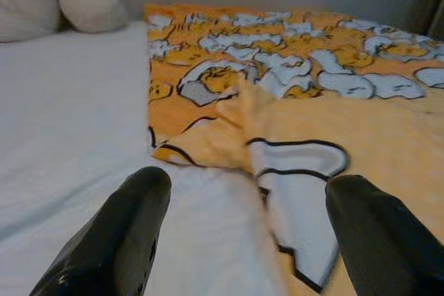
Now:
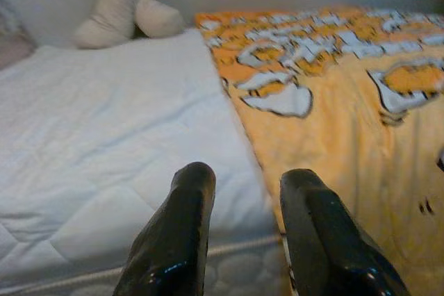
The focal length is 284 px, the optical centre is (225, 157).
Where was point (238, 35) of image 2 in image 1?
[190, 42]
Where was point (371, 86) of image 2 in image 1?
hidden
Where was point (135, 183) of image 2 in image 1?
out of view
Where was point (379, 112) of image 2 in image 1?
hidden
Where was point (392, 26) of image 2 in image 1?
[375, 45]
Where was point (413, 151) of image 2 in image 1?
out of view
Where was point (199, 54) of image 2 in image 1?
[134, 68]
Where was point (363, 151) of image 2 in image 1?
out of view
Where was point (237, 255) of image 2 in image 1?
out of view
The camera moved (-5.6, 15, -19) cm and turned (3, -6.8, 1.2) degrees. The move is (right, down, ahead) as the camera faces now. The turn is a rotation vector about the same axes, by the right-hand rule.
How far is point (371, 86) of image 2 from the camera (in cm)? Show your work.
Same point in image 1: hidden, so can't triangulate
Depth ≈ 45.9 cm
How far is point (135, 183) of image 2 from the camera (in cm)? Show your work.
Same point in image 1: out of view, so can't triangulate
Depth ≈ 38.7 cm
